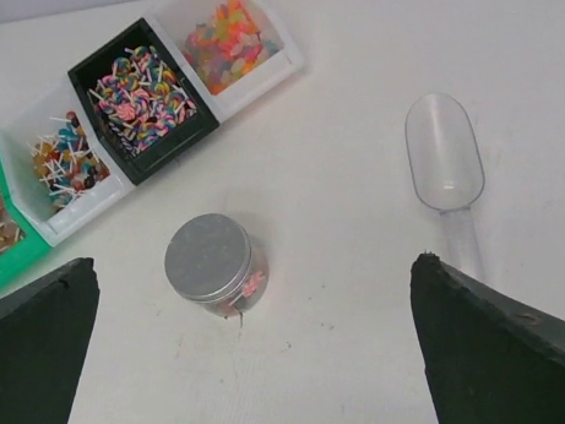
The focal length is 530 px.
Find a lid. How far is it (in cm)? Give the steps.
Pixel: (207, 250)
Edge pixels: (176, 290), (240, 226)
Apparent size = sqrt((240 - 176)^2 + (290 - 226)^2) = 91 px
Physical size: about 8.1 cm
Distance = focal length * physical size / apparent size = 530 * 8.1 / 91 = 47.2 cm
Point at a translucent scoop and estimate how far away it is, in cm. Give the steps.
Pixel: (438, 128)
Edge pixels: (418, 194), (483, 181)
Apparent size = sqrt((483 - 418)^2 + (194 - 181)^2) = 66 px
Physical size: about 5.5 cm
Distance = focal length * physical size / apparent size = 530 * 5.5 / 66 = 44.2 cm
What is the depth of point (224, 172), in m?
0.601
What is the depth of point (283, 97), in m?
0.619
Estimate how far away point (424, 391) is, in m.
0.423
